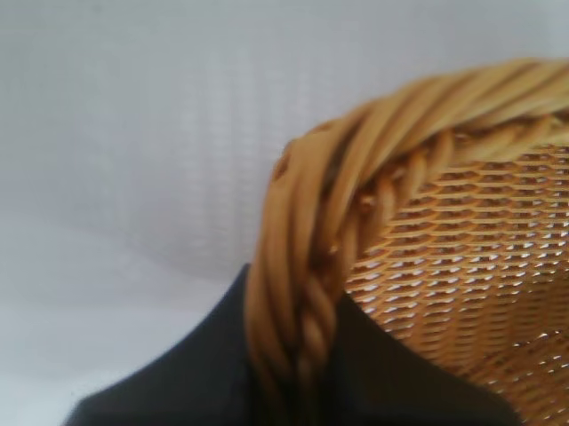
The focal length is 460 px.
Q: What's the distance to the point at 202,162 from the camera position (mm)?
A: 202
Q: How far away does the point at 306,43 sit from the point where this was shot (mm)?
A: 198
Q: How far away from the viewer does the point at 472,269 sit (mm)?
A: 184
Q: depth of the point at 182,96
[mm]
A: 190
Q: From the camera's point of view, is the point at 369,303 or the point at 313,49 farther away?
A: point at 313,49
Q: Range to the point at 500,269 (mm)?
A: 189
